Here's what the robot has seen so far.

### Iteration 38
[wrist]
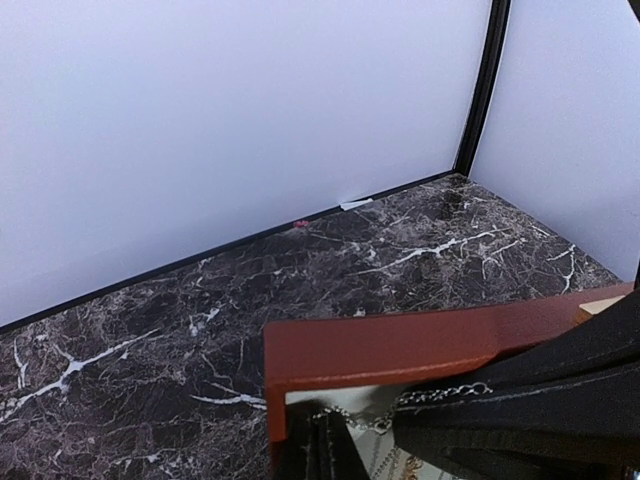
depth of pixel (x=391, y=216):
52.9 centimetres
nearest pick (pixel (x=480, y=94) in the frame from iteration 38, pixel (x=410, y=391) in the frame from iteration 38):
pixel (x=410, y=391) in the frame from iteration 38
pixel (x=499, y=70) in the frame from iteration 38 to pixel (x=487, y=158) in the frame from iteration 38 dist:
20.5 centimetres

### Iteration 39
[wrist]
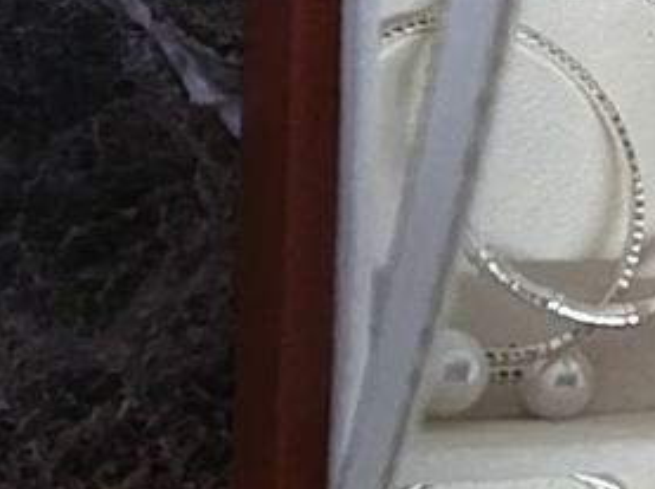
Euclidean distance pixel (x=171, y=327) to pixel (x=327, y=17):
6.3 centimetres
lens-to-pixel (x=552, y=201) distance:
13.2 centimetres
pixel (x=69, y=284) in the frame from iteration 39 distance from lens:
11.7 centimetres
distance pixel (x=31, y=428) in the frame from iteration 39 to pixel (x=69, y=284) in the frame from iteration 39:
2.3 centimetres
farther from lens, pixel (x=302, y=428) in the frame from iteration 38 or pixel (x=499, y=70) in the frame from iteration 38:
pixel (x=499, y=70) in the frame from iteration 38
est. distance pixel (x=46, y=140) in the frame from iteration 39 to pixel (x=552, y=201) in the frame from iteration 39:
8.2 centimetres
